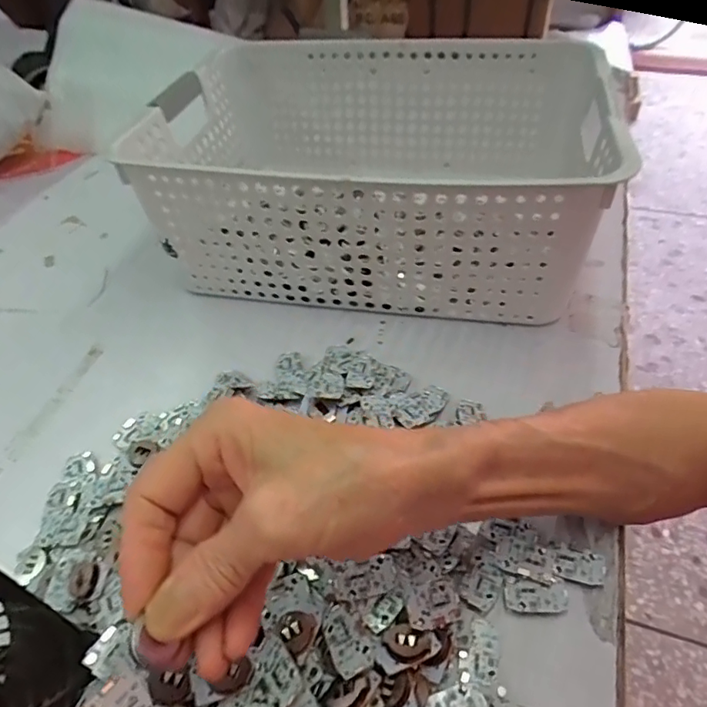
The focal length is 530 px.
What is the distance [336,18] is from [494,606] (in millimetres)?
887

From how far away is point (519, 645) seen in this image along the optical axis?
0.806 ft

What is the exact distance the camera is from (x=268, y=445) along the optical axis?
0.191 meters

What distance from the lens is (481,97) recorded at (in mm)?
533

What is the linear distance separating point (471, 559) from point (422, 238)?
7.64 inches

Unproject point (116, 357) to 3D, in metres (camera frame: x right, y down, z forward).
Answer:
(-0.180, 0.003, 0.399)

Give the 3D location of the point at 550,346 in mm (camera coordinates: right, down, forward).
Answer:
(142, -5, 380)

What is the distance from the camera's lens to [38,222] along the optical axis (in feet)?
1.808

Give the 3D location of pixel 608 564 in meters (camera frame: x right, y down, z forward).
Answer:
(0.130, 0.108, 0.269)

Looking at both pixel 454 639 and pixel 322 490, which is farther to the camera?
pixel 454 639

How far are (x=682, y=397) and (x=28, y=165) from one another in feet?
2.340

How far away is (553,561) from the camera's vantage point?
0.267 meters

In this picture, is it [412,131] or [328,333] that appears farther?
[412,131]

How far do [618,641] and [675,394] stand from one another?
126 mm

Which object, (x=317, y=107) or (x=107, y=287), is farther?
(x=317, y=107)

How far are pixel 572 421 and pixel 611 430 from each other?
0.019 meters

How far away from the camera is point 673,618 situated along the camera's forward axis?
984 millimetres

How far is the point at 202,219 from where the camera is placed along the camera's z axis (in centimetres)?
37.5

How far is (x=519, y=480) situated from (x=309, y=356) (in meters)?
0.197

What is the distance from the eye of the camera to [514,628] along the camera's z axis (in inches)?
9.86

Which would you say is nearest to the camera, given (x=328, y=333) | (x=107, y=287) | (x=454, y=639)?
(x=454, y=639)

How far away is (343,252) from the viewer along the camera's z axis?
366 mm

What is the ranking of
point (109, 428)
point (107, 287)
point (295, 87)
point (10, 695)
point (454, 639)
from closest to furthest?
point (10, 695)
point (454, 639)
point (109, 428)
point (107, 287)
point (295, 87)
